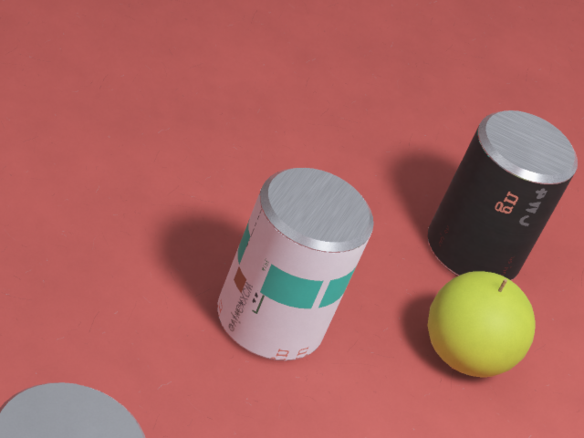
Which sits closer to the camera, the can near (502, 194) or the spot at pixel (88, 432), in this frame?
the spot at pixel (88, 432)

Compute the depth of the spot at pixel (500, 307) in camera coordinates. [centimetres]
around 102.5 centimeters

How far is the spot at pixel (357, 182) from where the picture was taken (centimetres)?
around 117.9 centimeters

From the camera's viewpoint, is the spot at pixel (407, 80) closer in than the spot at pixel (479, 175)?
no

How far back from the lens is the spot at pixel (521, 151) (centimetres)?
around 107.7 centimeters

